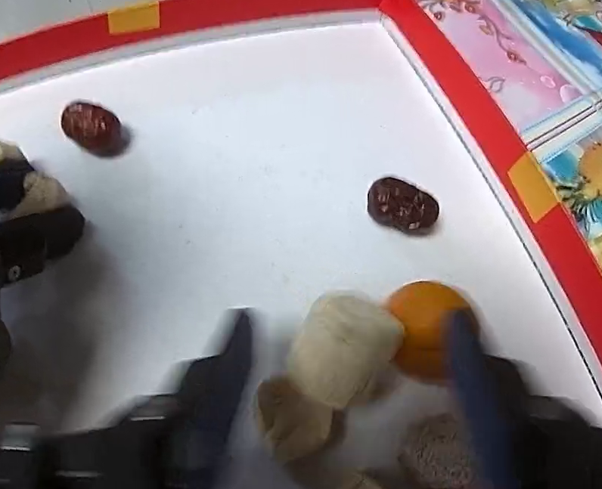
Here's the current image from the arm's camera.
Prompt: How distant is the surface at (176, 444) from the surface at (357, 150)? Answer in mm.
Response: Straight line: 139 millimeters.

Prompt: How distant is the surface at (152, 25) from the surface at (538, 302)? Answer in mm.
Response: Straight line: 202 millimeters.

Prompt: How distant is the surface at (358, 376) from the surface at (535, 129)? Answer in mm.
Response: Straight line: 165 millimeters.

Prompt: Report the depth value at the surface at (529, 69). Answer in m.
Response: Roughly 0.231 meters from the viewpoint.

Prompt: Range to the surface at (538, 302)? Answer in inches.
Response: The surface at (538, 302) sits about 6.2 inches away.

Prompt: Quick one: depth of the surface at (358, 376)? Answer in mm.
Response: The depth is 119 millimeters.

